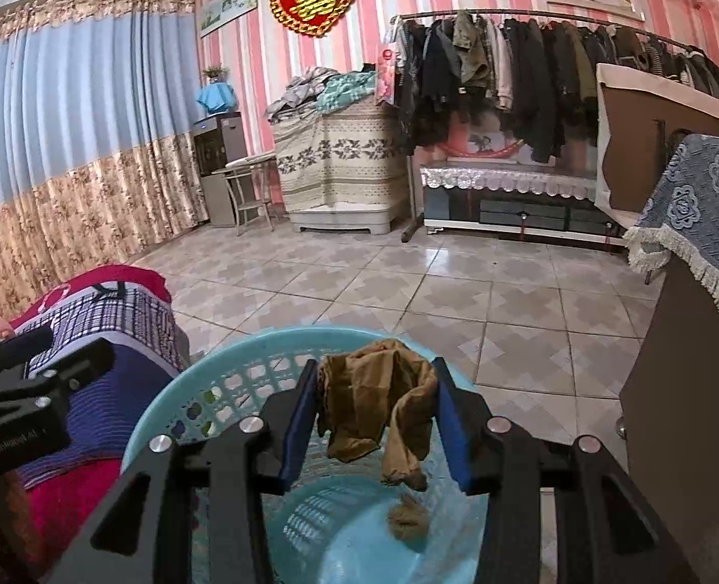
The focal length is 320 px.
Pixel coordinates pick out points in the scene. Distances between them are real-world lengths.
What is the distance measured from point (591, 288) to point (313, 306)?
47.35 inches

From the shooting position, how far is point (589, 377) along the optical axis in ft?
2.36

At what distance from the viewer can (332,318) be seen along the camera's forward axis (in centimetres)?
118.3

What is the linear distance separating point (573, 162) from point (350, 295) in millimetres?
1587

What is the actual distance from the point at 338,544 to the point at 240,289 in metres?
1.38

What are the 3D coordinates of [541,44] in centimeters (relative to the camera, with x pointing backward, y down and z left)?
(-96.5, -118.8, -86.0)

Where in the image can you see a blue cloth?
[705, 234]

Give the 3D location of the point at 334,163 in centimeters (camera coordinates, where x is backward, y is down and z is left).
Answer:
(-177.0, -76.3, 15.6)

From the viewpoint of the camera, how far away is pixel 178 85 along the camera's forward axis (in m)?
2.11

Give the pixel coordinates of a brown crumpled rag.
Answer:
(406, 515)

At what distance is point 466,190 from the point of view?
5.334ft

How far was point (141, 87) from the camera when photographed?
1.79 metres

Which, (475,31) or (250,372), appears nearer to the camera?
(250,372)

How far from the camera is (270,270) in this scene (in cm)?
165.5

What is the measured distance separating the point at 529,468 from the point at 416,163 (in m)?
2.03

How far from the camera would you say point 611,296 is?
102.5 cm

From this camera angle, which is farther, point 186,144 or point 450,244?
point 186,144

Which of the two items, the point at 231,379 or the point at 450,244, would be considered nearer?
the point at 231,379

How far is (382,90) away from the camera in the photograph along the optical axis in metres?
1.42
